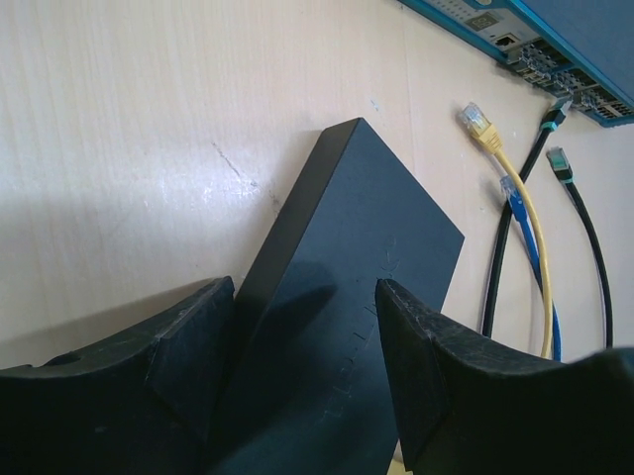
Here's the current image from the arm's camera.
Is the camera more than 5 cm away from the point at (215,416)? Yes
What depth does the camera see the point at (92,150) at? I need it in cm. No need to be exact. Roughly 12 cm
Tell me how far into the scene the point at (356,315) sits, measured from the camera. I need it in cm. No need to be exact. Roughly 16 cm
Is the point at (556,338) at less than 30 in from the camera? Yes
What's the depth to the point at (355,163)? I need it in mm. Roughly 160 mm
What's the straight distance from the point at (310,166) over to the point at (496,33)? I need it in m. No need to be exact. Roughly 0.18 m
